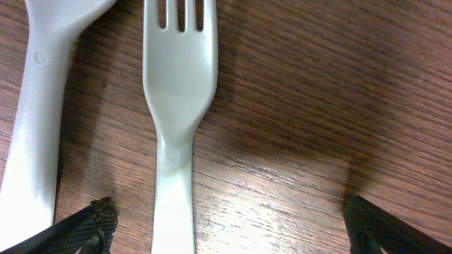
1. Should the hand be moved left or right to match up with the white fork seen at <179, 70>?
left
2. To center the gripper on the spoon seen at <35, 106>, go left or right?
left
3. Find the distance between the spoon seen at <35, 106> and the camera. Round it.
0.08 m
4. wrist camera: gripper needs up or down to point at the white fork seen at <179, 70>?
up
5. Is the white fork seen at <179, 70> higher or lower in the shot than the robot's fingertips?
higher
